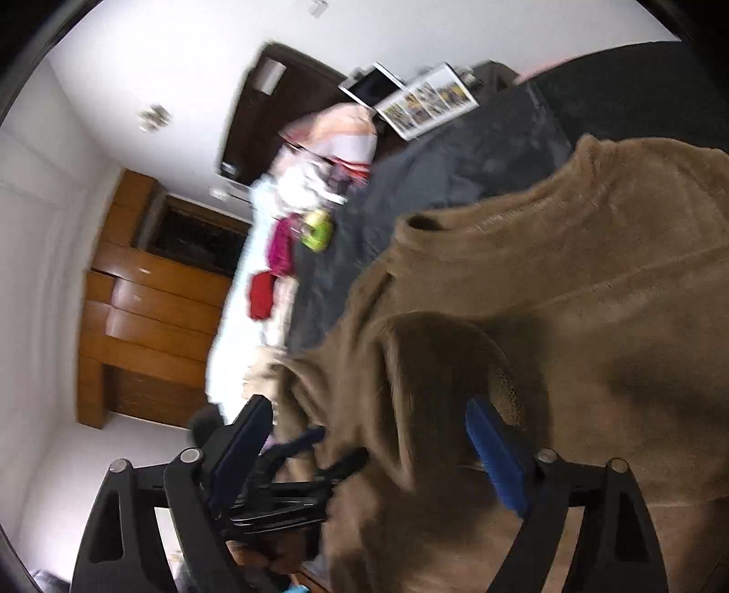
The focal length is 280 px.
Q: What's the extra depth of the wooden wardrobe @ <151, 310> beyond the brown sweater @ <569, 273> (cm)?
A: 248.1 cm
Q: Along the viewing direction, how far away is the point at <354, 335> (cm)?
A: 32.8 cm
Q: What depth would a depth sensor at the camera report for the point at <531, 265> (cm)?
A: 17.4 cm
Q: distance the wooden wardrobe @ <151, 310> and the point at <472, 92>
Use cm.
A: 360.8 cm
